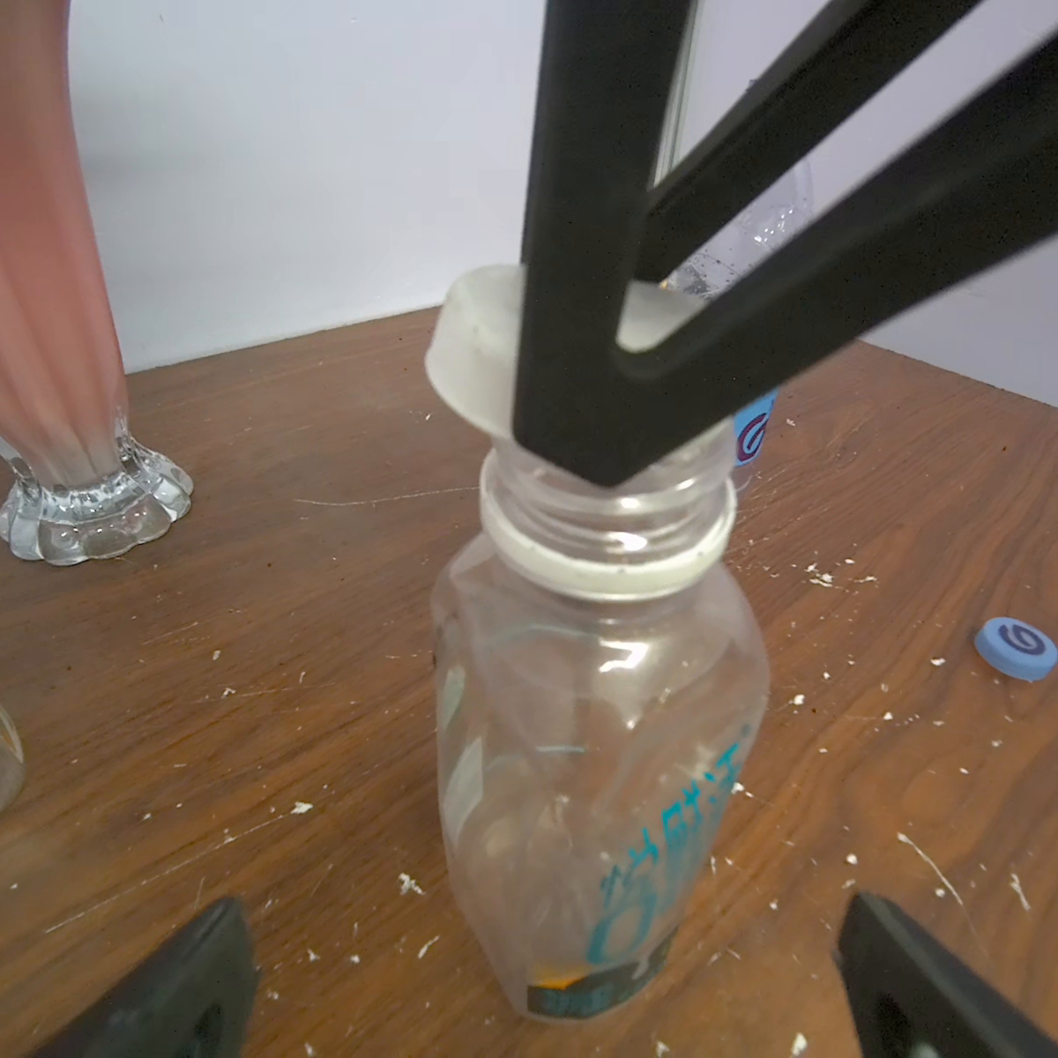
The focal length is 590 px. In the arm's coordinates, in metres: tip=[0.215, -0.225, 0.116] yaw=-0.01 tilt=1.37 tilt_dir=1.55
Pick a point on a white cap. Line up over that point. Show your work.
White cap: at (476, 359)
Spot straight below the gripper: below the picture
Gap right in the picture: about -0.011 m
Gap up in the picture: about 0.032 m
Picture right, in the arm's axes = (cos(yaw), sin(yaw)) = (cos(-0.01), sin(-0.01)) = (1.000, -0.010)
Picture up, in the arm's axes = (-sin(yaw), cos(yaw)) = (0.010, 1.000)
Move = gap right * picture right + gap up * picture up = -0.011 * (1.000, -0.010) + 0.032 * (0.010, 1.000) = (-0.011, 0.032) m
Goal = tip + move = (0.215, -0.225) + (-0.011, 0.032) = (0.204, -0.193) m
Length of the move = sqrt((-0.011)^2 + 0.032^2) = 0.034 m
Lined up to begin with (within 0.02 m)? 0.034 >= 0.02, so no
